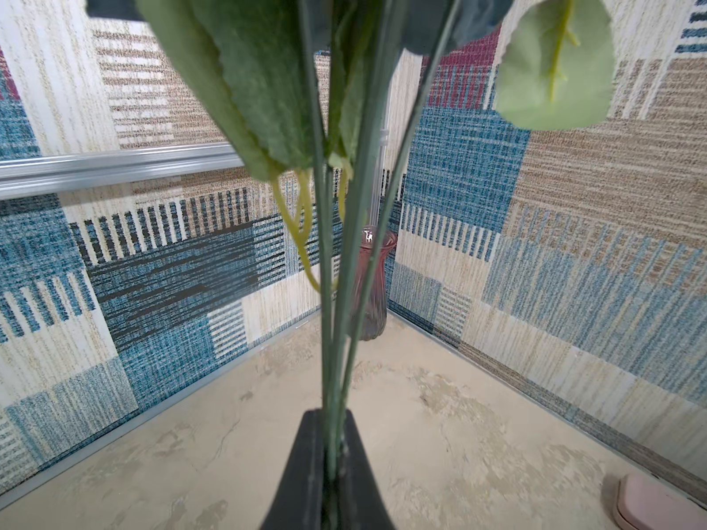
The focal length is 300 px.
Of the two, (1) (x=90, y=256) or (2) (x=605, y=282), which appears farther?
(2) (x=605, y=282)

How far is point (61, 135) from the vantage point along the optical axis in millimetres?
297

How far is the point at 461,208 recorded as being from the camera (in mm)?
608

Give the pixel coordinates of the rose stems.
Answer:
(349, 275)

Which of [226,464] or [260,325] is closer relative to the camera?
[226,464]

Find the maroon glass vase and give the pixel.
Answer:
(376,304)

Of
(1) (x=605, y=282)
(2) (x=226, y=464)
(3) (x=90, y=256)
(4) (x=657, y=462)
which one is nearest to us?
(3) (x=90, y=256)

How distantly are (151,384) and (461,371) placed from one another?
1.889ft

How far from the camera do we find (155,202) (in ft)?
1.309

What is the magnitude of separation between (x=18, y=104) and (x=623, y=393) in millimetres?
889

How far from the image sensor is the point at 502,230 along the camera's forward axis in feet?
1.870

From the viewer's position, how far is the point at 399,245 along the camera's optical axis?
0.745 metres

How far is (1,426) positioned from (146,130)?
1.350 ft

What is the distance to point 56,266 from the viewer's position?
13.40 inches

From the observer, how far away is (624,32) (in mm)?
392

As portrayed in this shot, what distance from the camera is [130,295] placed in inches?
16.53

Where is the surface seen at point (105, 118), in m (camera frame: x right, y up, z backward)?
(-0.295, 0.163, -0.321)

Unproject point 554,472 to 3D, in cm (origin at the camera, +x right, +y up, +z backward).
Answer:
(28.9, -28.2, -47.2)

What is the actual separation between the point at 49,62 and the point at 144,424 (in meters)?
0.471
